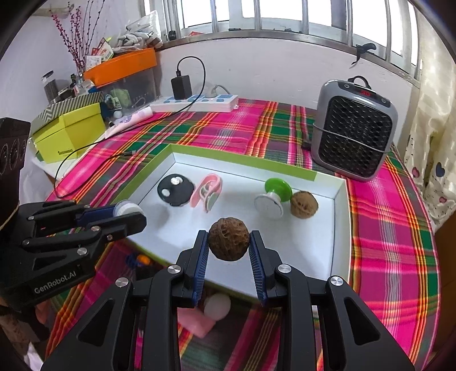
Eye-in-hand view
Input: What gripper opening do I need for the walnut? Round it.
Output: Roughly 0.03 m
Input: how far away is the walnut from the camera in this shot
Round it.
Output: Roughly 0.11 m
